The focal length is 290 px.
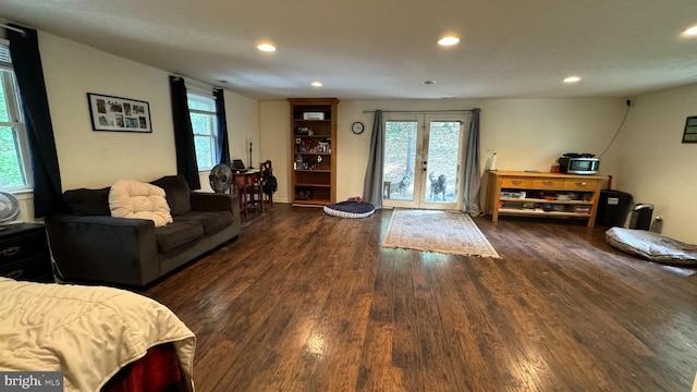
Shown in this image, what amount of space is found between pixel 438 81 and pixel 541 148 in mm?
2844

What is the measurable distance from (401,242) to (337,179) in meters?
2.67

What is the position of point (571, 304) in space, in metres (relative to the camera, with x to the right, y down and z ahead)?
(1.85, 0.90, 2.37)

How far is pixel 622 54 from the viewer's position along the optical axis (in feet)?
8.66

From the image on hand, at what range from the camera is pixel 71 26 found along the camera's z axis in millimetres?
2279

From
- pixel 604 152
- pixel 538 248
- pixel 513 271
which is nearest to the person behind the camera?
pixel 513 271

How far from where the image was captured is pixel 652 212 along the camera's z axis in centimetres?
419

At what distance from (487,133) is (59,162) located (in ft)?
19.8

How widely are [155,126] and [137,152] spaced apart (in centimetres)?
43

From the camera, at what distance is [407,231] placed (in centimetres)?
431

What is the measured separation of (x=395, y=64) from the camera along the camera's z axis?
10.1 feet

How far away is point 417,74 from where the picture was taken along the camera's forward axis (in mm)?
3494

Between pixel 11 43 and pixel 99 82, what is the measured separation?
0.69m

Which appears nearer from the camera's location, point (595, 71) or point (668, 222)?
point (595, 71)

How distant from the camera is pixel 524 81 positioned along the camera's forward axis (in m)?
3.77

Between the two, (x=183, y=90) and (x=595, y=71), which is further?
(x=183, y=90)

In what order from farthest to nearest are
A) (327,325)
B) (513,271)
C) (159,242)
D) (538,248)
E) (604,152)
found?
(604,152), (538,248), (513,271), (159,242), (327,325)

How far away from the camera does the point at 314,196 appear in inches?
249

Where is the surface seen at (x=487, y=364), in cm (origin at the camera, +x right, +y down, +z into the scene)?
(83, 100, 170)

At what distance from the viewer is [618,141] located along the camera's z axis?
5.01m

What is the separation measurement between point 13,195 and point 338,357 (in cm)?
282

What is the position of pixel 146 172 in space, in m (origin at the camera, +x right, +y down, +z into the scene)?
(-2.47, -0.29, 3.48)

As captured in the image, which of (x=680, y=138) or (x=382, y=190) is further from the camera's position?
(x=382, y=190)
